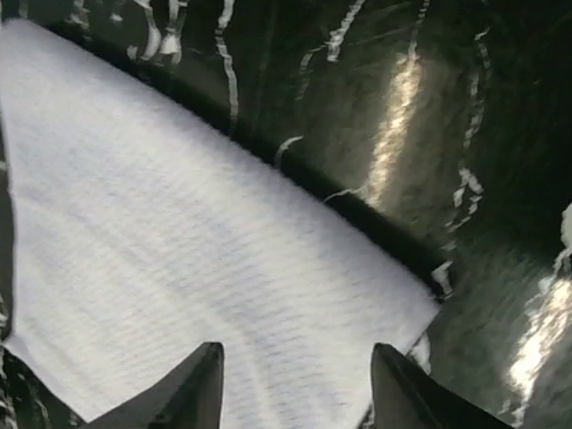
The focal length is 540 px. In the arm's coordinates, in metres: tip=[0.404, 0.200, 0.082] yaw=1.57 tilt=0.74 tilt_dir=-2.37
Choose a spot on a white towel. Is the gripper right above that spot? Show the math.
White towel: pixel (164, 242)
Spot straight below the gripper: (392, 280)
Offset right in the image ~ -0.120 m
Offset up in the image ~ -0.004 m
Image right, in the arm's axes = (cos(yaw), sin(yaw)) = (cos(1.57), sin(1.57)) = (0.001, 1.000)
Image up, in the arm's axes = (-sin(yaw), cos(yaw)) = (-1.000, 0.001)
Move = offset right * image right + offset up * image up = -0.120 * (0.001, 1.000) + (-0.004) * (-1.000, 0.001) = (0.004, -0.120) m
Goal = tip + move = (0.404, 0.200) + (0.004, -0.120) = (0.408, 0.080) m
Distance to move = sqrt(0.004**2 + (-0.120)**2) = 0.120 m
Lined up (within 0.02 m)? 0.120 >= 0.02, so no
